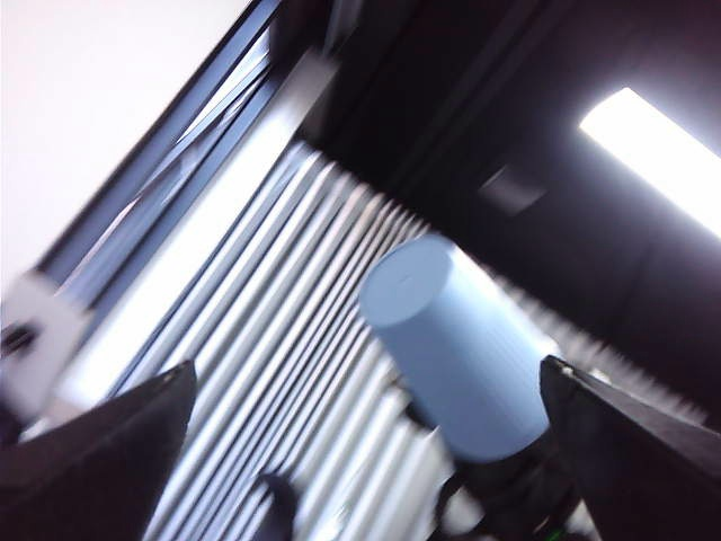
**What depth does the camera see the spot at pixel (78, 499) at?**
0.09 m

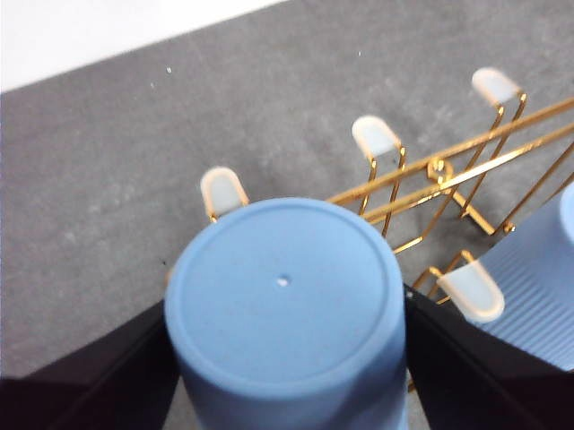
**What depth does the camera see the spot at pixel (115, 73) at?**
0.47 m

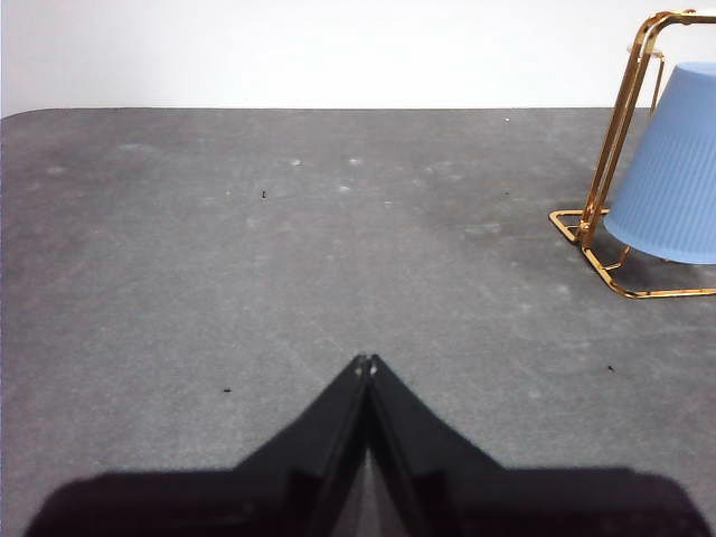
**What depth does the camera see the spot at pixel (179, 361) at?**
0.29 m

